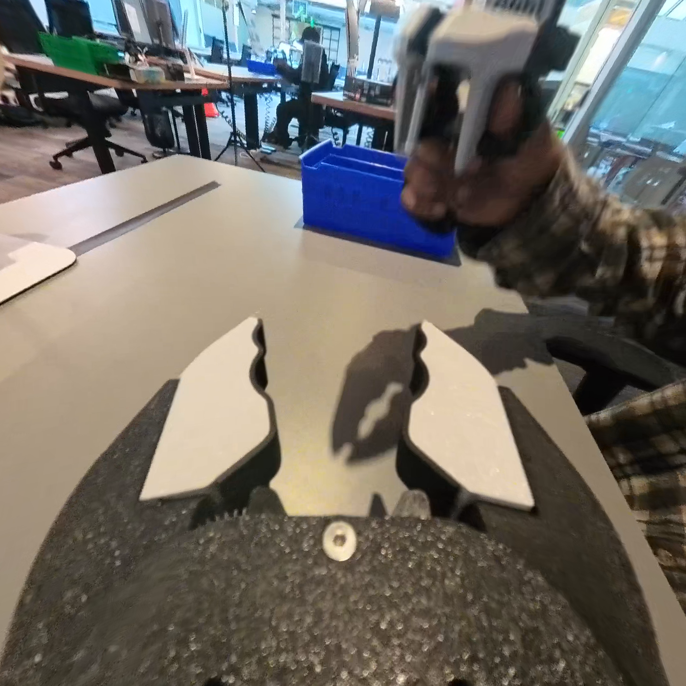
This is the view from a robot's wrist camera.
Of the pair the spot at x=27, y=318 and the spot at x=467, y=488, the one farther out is the spot at x=27, y=318.
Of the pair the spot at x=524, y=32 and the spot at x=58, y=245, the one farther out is the spot at x=58, y=245.
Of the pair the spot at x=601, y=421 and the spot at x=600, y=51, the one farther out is the spot at x=600, y=51.
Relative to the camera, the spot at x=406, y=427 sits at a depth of 8 centimeters.
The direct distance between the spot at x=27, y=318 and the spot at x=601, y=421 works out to 59 centimeters.
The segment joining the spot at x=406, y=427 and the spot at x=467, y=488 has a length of 2 centimeters.
